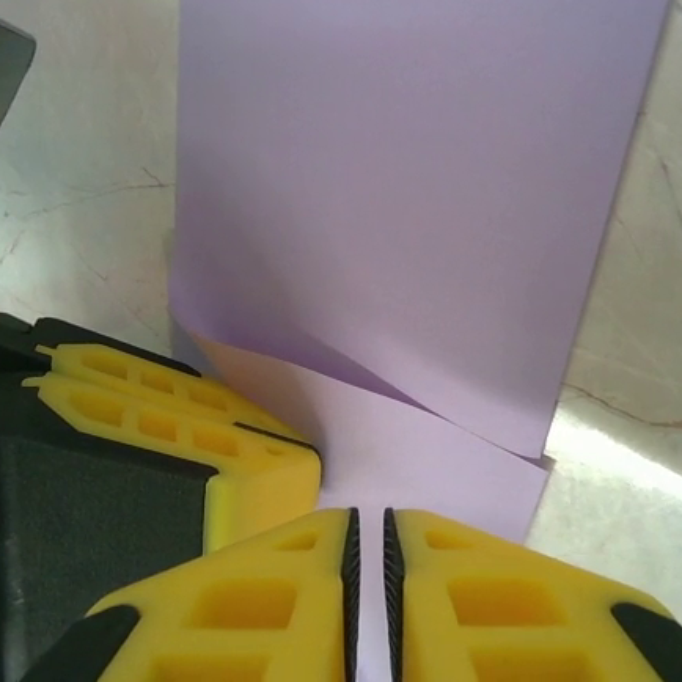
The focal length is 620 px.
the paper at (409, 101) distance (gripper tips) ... 0.075 metres
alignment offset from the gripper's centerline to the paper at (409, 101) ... 0.007 metres right, 0.057 metres up
